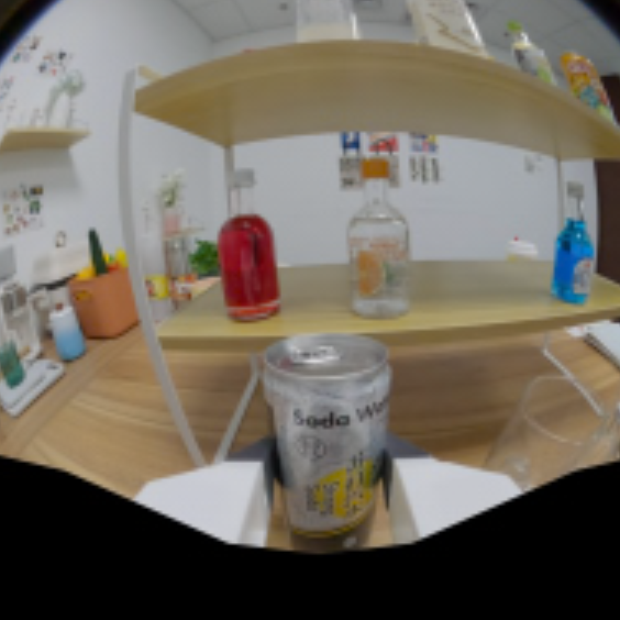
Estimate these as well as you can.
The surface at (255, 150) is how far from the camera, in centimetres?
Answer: 177.5 centimetres
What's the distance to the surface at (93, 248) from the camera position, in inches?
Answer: 18.7 inches
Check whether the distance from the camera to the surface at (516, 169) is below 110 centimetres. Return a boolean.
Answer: False
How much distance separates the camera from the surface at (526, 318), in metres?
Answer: 0.150 metres
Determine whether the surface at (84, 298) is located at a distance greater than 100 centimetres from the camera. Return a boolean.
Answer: False
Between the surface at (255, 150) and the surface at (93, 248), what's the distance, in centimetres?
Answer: 163.6 centimetres
